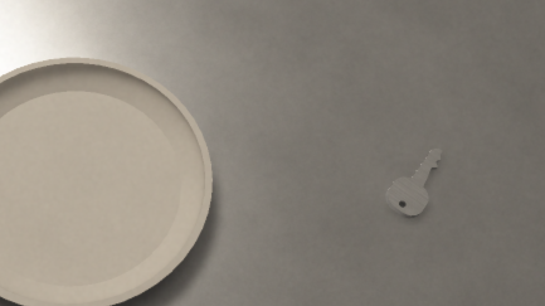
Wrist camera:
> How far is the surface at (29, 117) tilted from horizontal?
0°
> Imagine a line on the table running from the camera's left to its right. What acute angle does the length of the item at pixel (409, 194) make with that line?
55°
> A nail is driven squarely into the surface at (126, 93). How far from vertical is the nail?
31°
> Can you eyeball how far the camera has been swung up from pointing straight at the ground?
29°
